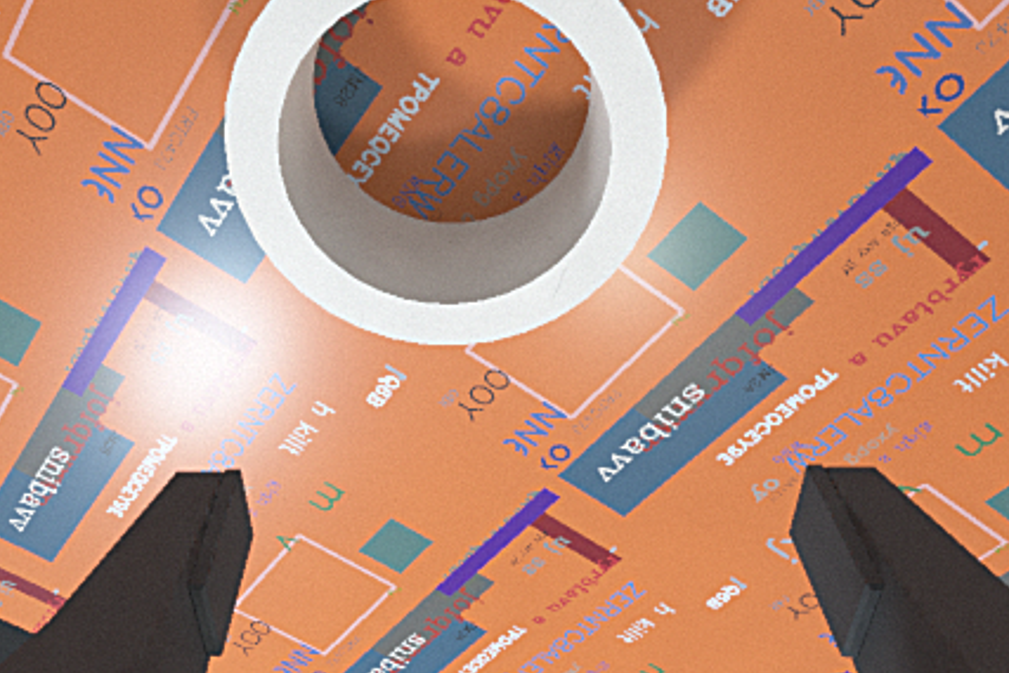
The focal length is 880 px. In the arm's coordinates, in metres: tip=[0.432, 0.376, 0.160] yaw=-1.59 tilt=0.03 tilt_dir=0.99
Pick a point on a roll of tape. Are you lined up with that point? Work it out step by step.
Roll of tape: at (407, 253)
Going straight down, the gripper lands at: (503, 139)
Gap right in the picture ~ -0.026 m
Gap up in the picture ~ -0.023 m
Picture right, in the arm's axes = (cos(yaw), sin(yaw)) = (cos(-1.59), sin(-1.59)) = (-0.019, -1.000)
Picture up, in the arm's axes = (-sin(yaw), cos(yaw)) = (1.000, -0.019)
Move = gap right * picture right + gap up * picture up = -0.026 * (-0.019, -1.000) + (-0.023) * (1.000, -0.019) = (-0.023, 0.026) m
New position = tip + move = (0.432, 0.376) + (-0.023, 0.026) = (0.409, 0.402) m
Distance to move = sqrt((-0.023)**2 + 0.026**2) = 0.035 m
Lined up (within 0.02 m)? 0.035 >= 0.02, so no
